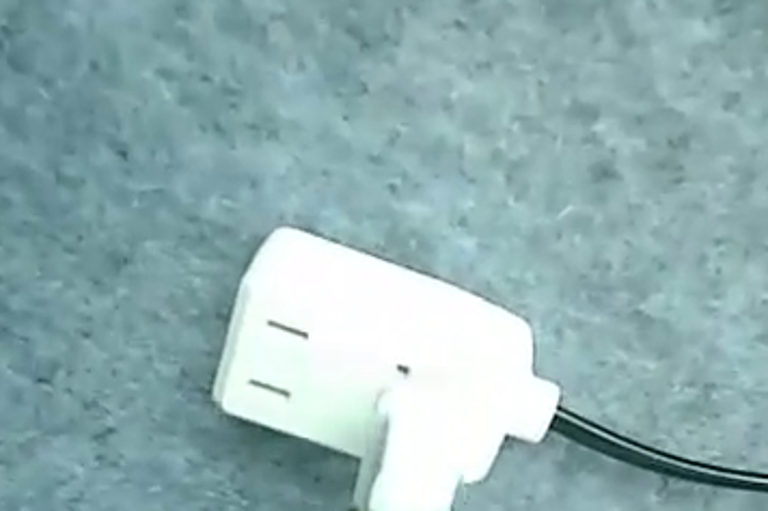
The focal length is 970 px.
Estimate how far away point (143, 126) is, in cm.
15.9
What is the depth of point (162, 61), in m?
0.15
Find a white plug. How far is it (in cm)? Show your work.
Position in the image: (333, 322)
Endpoints: (233, 311), (550, 419)
Apparent size = √((550 - 233)² + (419 - 311)²) = 335 px
True size ≈ 5.6 cm
Depth = focal length × true size / apparent size = 970 × 5.6 / 335 = 16.2 cm
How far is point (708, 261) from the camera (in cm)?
16.9
